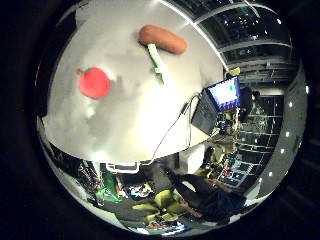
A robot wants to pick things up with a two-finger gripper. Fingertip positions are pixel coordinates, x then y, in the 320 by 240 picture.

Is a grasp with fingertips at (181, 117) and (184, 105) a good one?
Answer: No

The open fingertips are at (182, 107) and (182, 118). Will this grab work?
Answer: No

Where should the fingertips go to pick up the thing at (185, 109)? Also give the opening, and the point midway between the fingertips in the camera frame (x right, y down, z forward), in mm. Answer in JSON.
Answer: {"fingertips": [[179, 106], [186, 115]], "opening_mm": 73, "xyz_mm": [69, 55, 366]}

